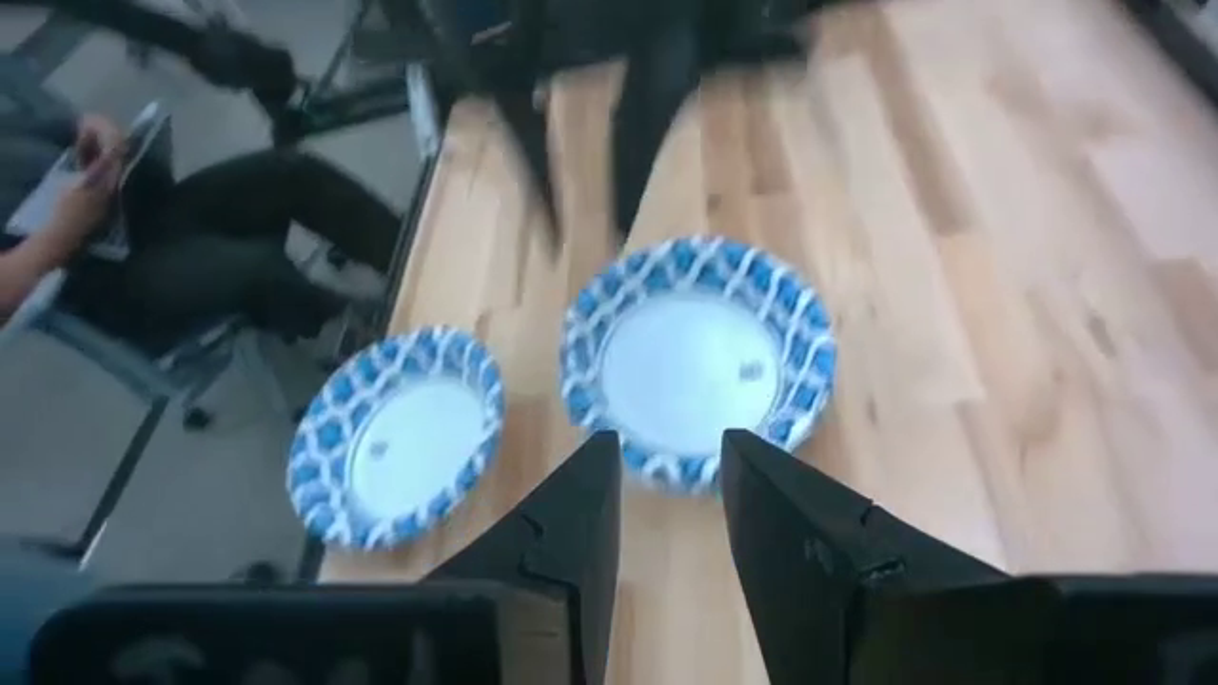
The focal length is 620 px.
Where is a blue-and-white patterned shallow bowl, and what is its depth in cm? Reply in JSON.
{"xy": [394, 444], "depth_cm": 52.1}
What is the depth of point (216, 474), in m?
1.696
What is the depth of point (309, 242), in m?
1.801
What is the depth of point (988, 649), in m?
0.041
